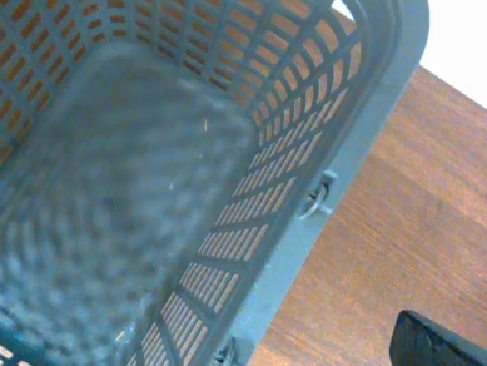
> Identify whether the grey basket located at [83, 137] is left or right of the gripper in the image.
The grey basket? left.
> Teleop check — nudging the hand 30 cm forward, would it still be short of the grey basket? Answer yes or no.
Yes
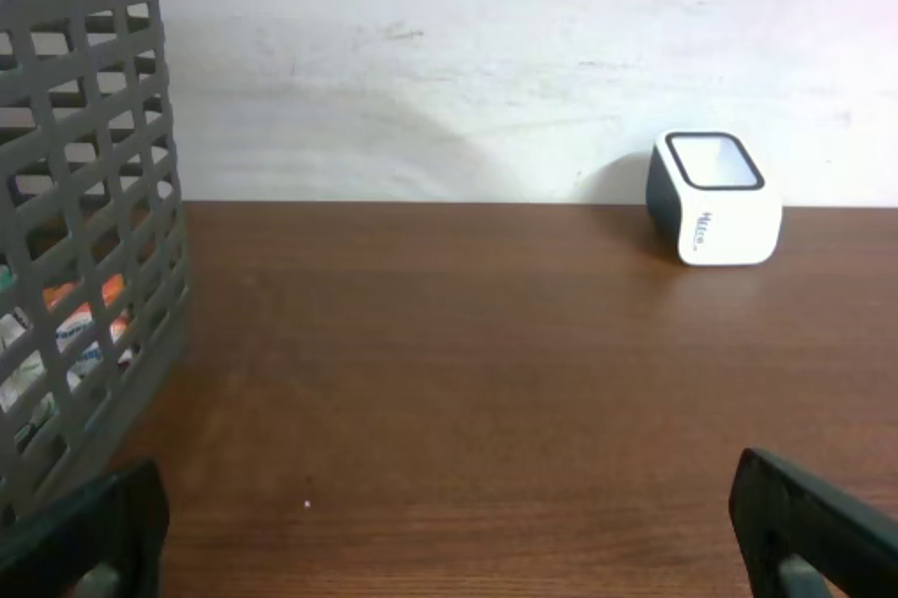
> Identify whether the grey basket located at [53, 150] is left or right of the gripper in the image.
The grey basket? left.
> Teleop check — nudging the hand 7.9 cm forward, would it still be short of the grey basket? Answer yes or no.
Yes
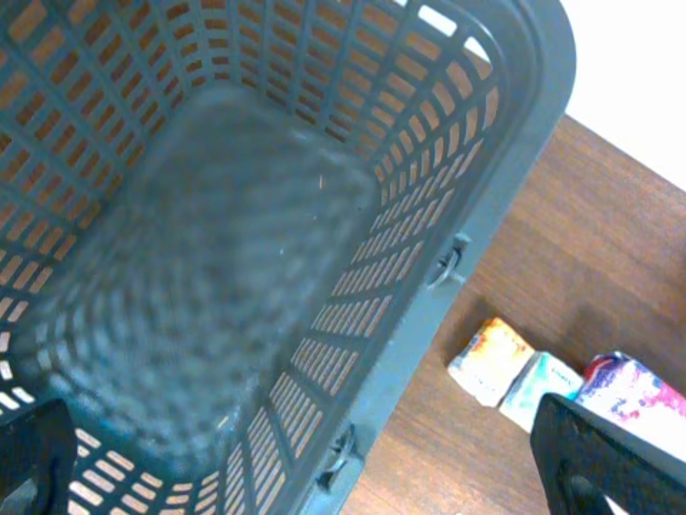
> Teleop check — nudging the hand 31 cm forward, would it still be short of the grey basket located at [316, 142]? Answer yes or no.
Yes
